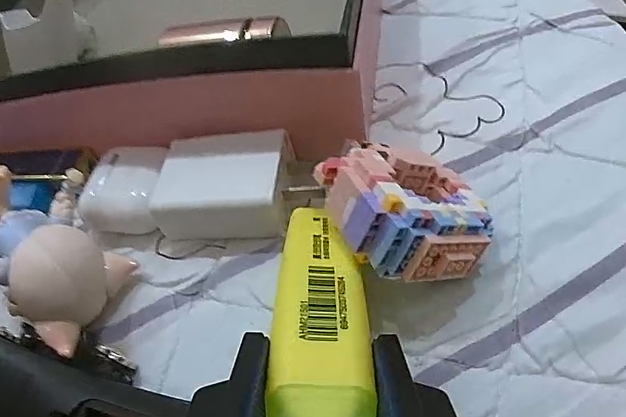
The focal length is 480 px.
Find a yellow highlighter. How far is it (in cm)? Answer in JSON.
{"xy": [319, 375], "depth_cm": 10.5}
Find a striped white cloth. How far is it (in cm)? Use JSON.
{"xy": [588, 336], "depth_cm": 13.4}
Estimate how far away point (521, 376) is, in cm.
13.2
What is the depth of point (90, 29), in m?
0.270
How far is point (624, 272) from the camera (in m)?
0.144
